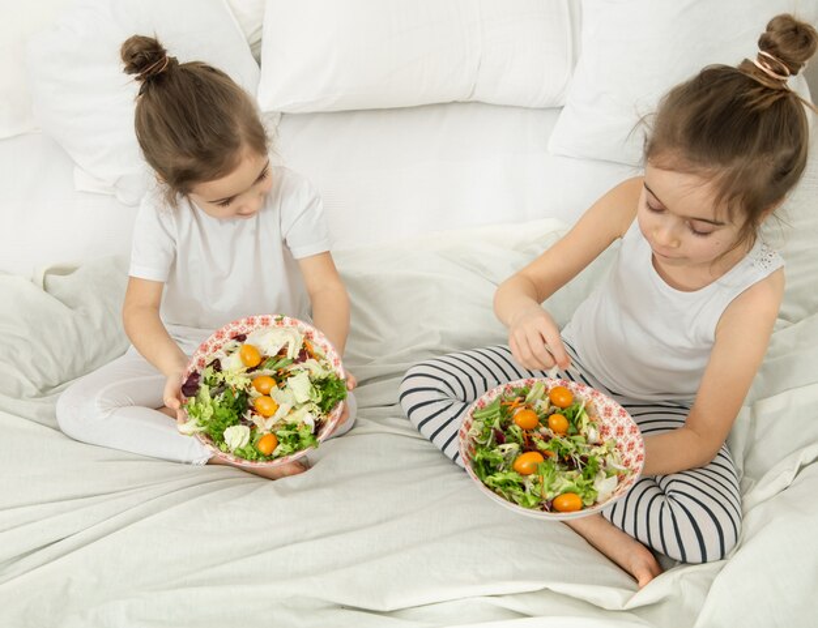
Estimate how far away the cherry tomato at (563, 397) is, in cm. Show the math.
Edges: (549, 396), (574, 396)
Actual size: about 3.4 cm
Apparent size = 574 - 549 = 25 px
Focal length: about 820 px
Depth = focal length * actual size / apparent size = 820 * 3.4 / 25 = 111.5 cm
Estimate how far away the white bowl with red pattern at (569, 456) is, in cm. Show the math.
Edges: (459, 451), (645, 451)
Actual size: about 25.0 cm
Apparent size = 645 - 459 = 186 px
Depth = focal length * actual size / apparent size = 820 * 25.0 / 186 = 110.2 cm
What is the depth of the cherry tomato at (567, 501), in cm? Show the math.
Edges: (551, 505), (582, 500)
Actual size: about 3.7 cm
Apparent size = sqrt((582 - 551)^2 + (505 - 500)^2) = 31 px
Depth = focal length * actual size / apparent size = 820 * 3.7 / 31 = 97.9 cm
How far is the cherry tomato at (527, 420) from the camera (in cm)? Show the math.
Edges: (513, 418), (538, 418)
Actual size: about 3.4 cm
Apparent size = 538 - 513 = 25 px
Depth = focal length * actual size / apparent size = 820 * 3.4 / 25 = 111.5 cm
